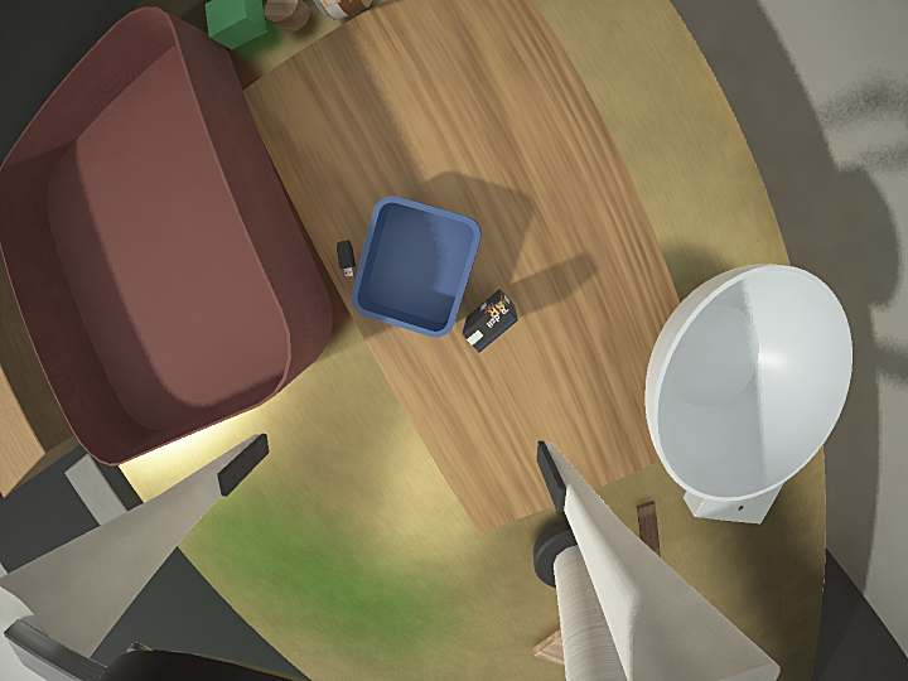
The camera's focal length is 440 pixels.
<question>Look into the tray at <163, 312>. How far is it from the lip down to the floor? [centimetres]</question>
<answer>About 8.0 centimeters.</answer>
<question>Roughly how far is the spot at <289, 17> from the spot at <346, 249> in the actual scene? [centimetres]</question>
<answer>About 20.2 centimeters.</answer>
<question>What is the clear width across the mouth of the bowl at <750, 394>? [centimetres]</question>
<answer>About 17.3 centimeters.</answer>
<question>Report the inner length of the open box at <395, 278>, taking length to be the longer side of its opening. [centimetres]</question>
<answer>About 8.2 centimeters.</answer>
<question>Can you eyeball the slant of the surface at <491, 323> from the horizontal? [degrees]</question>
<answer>About 0°.</answer>
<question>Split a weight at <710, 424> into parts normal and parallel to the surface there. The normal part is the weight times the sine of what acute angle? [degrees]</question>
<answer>About 42°.</answer>
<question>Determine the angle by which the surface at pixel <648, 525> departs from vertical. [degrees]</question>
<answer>About 90°.</answer>
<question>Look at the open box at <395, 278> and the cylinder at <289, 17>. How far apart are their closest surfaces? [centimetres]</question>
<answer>About 17.9 centimeters.</answer>
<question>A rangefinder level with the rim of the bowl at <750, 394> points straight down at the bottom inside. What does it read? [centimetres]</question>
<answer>About 8.2 centimeters.</answer>
